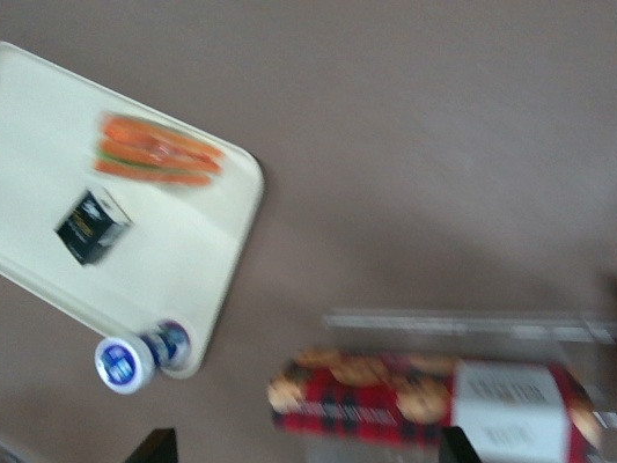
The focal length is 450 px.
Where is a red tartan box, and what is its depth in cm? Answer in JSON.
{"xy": [524, 413], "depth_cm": 30.4}
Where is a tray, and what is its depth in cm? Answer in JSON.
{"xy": [36, 116], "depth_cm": 51.5}
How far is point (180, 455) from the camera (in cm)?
53.3
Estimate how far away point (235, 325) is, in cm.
48.4
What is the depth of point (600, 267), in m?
0.38
